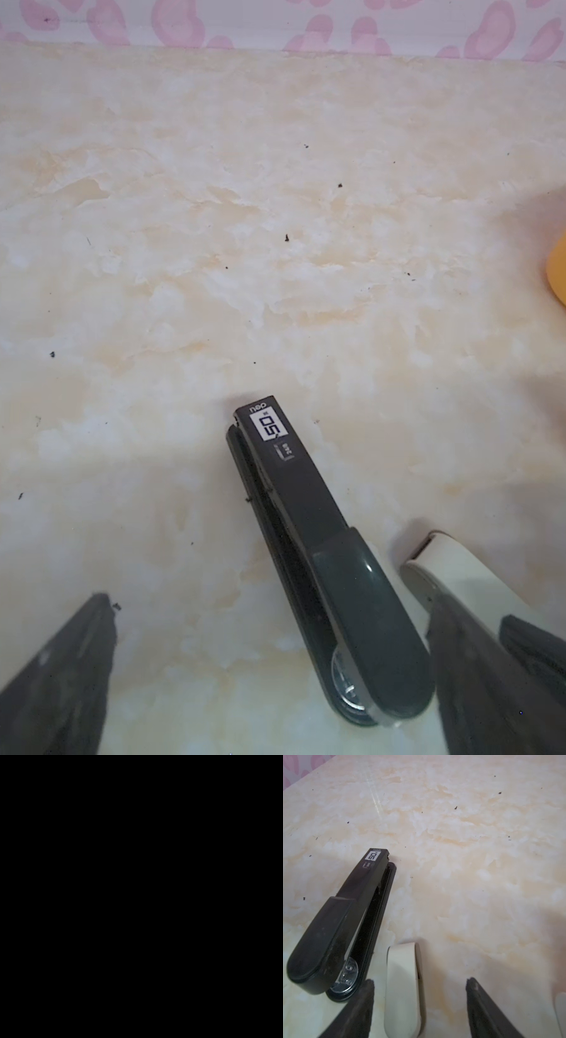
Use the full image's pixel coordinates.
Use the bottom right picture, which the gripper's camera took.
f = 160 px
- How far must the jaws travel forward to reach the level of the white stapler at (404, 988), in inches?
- Around 0.4 in to go.
